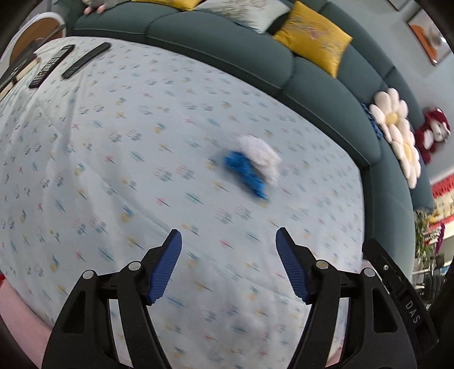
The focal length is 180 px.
Query: Tell me the width of the crinkled blue plastic wrapper at (246, 174) in the real world. Tell me briefly.
Result: 2.7 centimetres, roughly.
Query: What's the span of the crinkled blue plastic wrapper at (246, 174) along its longest direction? Tell me briefly.
Result: 7.6 centimetres, roughly.
Query: Guess how far the crinkled blue plastic wrapper at (246, 174) is from the lens. Tell me briefly.
Result: About 25.2 centimetres.
Query: Along the viewing direction, how far away is the crumpled white tissue wad at (259, 154)? Answer in a sentence.
Result: That's 23.0 centimetres.
Query: What's the z-distance of the pale floral-print tablecloth at (119, 147) from the camera? Answer in a sentence.
Result: Its depth is about 21.0 centimetres.
